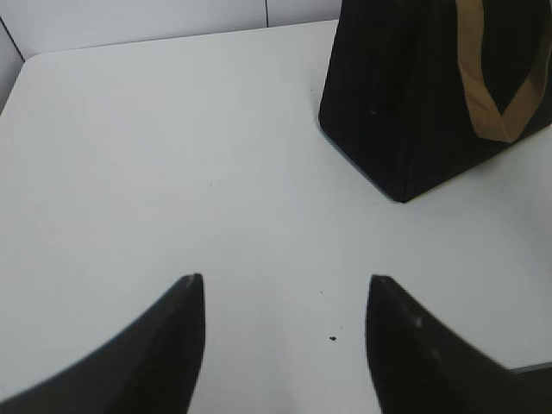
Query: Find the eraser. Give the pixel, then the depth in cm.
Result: I don't see the eraser anywhere in the frame.
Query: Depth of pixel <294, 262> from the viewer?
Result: Maybe 38.1 centimetres.
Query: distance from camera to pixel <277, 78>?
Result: I'd say 58.9 centimetres.
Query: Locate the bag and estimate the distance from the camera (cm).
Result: <414, 95>, 34.5 centimetres
